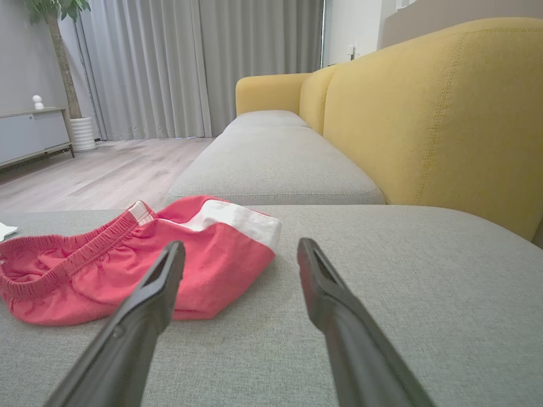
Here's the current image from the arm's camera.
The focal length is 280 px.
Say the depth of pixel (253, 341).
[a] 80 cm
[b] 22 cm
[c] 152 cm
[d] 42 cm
[b]
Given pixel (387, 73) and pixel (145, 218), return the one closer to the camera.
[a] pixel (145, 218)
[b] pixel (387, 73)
[a]
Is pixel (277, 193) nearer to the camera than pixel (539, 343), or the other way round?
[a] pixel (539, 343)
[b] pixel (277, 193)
[a]
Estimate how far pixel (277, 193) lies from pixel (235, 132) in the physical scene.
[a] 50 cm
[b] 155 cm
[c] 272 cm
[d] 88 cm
[d]
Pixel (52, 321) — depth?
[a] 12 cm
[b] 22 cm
[b]
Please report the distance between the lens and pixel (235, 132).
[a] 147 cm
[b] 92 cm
[a]
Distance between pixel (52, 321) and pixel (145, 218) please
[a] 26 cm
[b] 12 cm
[b]
